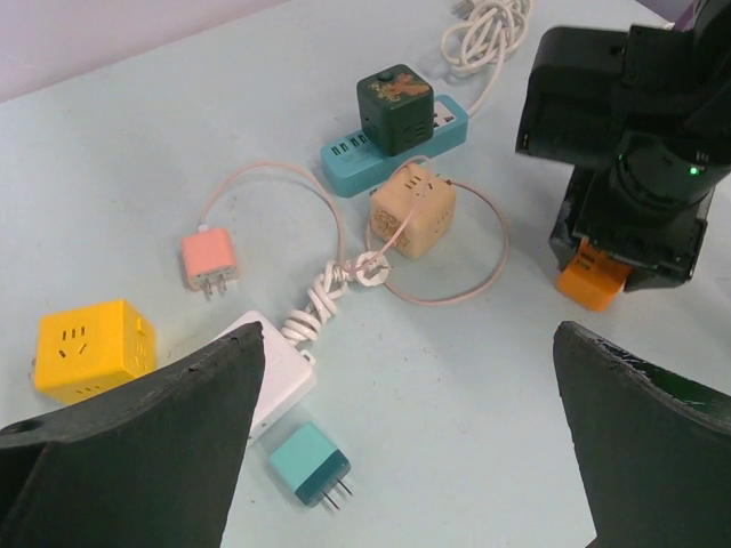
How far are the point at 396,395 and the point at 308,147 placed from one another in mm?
287

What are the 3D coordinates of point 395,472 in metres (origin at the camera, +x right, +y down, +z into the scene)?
(0.023, 0.149, 0.368)

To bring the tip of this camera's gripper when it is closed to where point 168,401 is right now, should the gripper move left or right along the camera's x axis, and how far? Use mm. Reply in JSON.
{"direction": "left", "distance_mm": 50}

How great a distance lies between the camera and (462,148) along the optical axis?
0.528 meters

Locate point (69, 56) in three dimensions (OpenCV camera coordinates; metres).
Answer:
(-0.340, -0.251, 0.599)

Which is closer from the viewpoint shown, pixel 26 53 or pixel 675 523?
pixel 675 523

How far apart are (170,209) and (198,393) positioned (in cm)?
43.7

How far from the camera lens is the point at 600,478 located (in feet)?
0.357

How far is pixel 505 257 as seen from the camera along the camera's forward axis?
453 millimetres

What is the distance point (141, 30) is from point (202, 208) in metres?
0.280

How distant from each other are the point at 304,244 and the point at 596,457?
1.272 feet

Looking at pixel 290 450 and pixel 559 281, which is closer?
pixel 290 450

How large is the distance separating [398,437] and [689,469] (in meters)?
0.323

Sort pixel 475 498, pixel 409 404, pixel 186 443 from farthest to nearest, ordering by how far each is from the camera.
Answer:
1. pixel 409 404
2. pixel 475 498
3. pixel 186 443

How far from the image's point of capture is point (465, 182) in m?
0.504

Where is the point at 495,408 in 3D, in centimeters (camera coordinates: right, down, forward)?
(10.5, 10.8, 38.6)

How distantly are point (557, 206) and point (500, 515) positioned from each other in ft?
0.974

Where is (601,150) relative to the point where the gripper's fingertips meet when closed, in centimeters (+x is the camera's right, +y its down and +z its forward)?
(11.3, -8.6, 10.2)

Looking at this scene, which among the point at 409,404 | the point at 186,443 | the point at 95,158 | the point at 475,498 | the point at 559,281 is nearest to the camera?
the point at 186,443

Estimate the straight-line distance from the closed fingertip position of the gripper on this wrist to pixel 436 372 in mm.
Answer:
268

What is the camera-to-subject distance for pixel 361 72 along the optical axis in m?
0.597

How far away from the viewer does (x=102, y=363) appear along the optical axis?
36.3cm

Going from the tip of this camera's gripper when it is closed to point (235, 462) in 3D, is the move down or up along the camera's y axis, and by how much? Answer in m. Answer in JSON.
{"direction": "down", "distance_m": 0.029}

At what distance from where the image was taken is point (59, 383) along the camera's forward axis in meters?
0.359

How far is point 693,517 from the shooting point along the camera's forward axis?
2.79 inches

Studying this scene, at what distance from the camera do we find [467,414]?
15.15 inches

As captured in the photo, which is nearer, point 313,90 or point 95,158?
point 95,158
